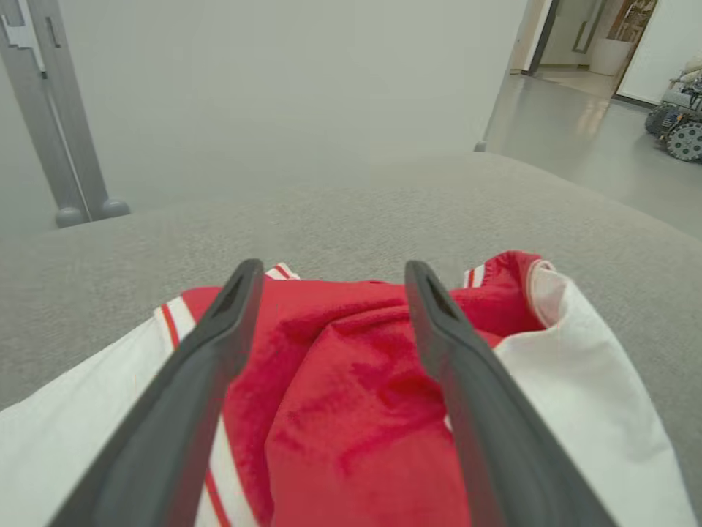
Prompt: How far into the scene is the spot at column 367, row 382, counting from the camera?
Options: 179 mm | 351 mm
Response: 179 mm

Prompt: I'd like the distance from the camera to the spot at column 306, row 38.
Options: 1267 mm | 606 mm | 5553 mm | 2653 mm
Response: 606 mm

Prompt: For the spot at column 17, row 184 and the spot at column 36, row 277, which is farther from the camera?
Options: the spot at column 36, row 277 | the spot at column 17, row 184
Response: the spot at column 17, row 184

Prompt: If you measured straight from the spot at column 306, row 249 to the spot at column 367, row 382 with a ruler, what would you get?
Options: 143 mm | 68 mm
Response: 143 mm

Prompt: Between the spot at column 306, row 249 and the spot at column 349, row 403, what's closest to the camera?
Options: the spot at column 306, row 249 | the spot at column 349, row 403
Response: the spot at column 349, row 403

